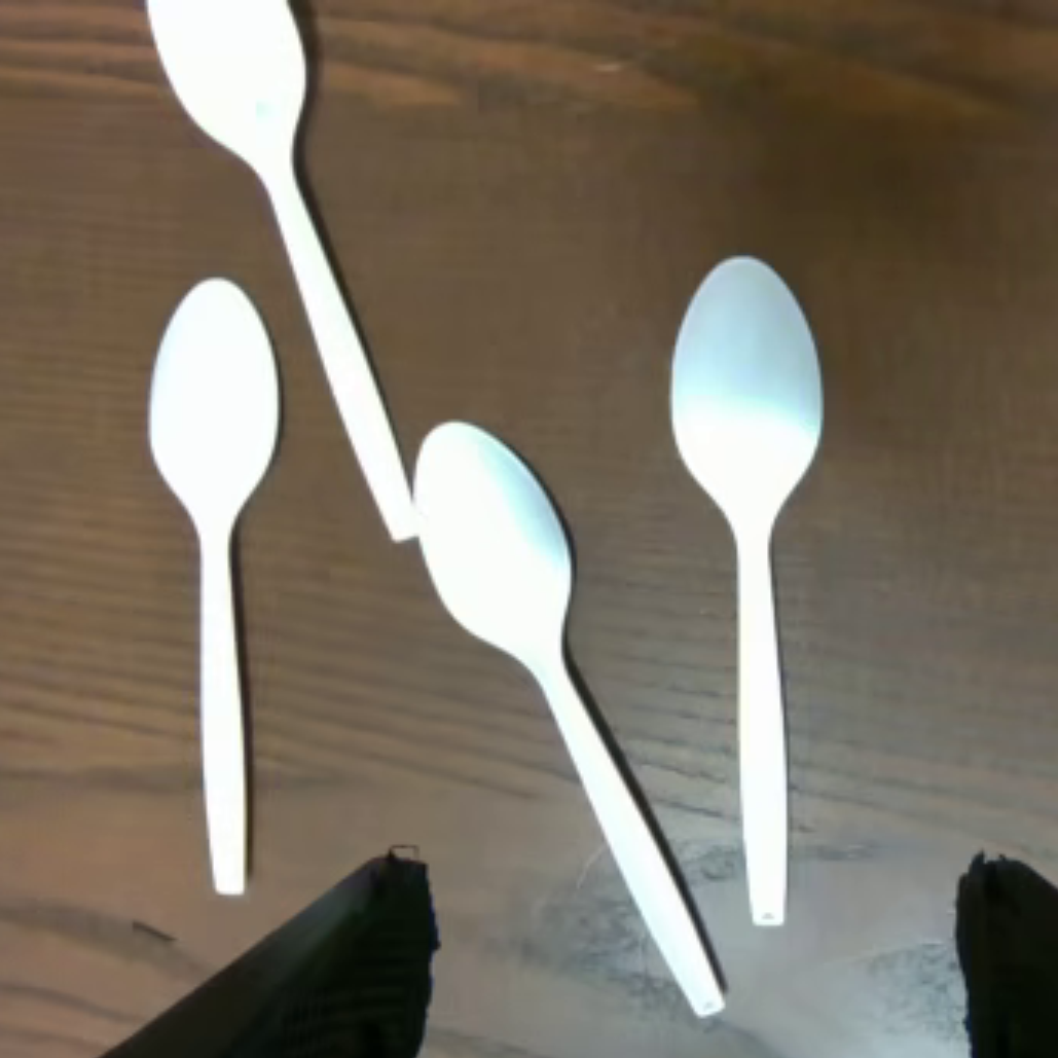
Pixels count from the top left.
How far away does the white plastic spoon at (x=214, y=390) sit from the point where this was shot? 269 mm
